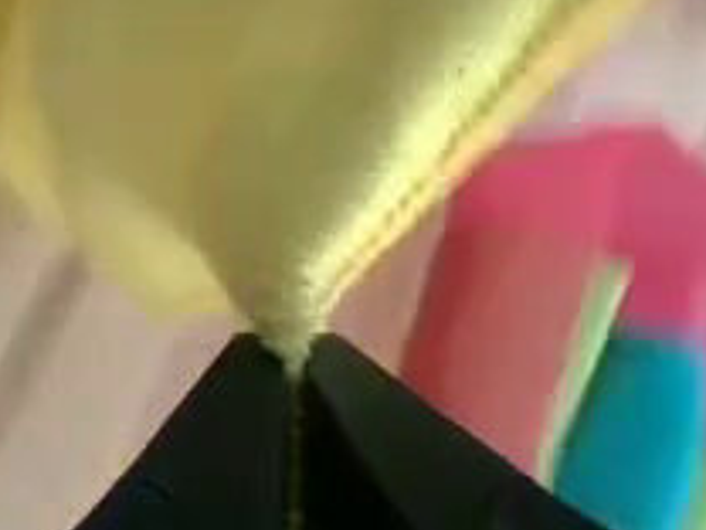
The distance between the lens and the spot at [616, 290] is 39 centimetres.
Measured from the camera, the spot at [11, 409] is 29 centimetres away.
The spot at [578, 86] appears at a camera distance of 46 centimetres.
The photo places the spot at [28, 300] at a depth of 29 centimetres.
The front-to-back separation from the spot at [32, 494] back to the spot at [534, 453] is 5 centimetres.
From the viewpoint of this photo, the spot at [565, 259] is 36 centimetres away.
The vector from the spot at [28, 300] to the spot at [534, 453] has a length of 16 centimetres.
